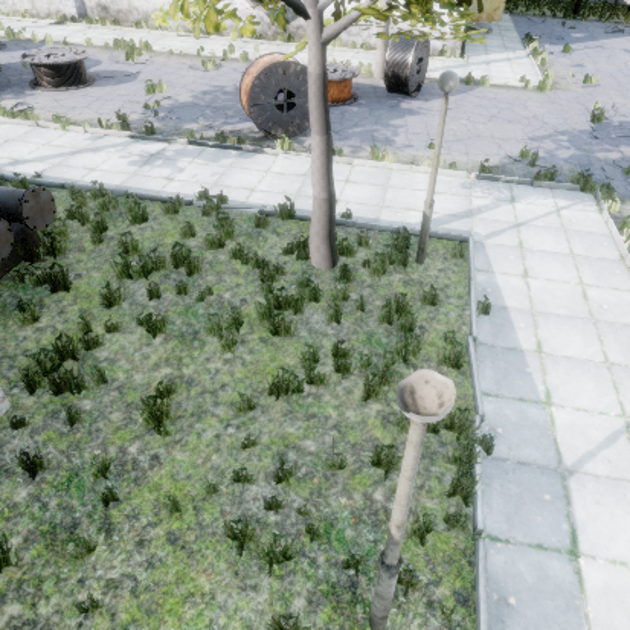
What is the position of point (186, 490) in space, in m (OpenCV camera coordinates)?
(-1.42, 1.96, 5.86)

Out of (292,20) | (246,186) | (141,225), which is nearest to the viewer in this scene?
(141,225)

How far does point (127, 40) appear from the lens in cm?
2198

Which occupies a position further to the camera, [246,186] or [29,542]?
[246,186]

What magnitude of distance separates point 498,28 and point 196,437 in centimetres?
3014

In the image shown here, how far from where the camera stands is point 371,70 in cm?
1870

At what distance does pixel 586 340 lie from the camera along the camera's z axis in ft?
24.7

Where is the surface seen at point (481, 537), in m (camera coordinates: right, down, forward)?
(1.82, 2.39, 5.35)

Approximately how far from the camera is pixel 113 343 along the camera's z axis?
7.61 metres

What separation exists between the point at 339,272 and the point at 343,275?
0.41 m

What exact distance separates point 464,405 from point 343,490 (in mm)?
2066

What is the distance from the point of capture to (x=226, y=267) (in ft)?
29.6

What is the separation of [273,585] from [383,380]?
2741 millimetres

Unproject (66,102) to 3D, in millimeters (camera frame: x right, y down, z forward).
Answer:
(-7724, -6704, 15549)

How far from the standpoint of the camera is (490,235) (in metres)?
9.85

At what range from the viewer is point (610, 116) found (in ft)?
50.9

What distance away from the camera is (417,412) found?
2.68 metres

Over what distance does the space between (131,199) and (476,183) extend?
8.08 meters

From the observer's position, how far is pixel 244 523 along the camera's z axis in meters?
5.23

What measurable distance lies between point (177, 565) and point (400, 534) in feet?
9.12

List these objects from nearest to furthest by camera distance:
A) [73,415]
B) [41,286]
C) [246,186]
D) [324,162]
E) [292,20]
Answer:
[73,415]
[324,162]
[41,286]
[246,186]
[292,20]

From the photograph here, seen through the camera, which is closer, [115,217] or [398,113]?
[115,217]

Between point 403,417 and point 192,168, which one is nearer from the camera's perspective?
point 403,417
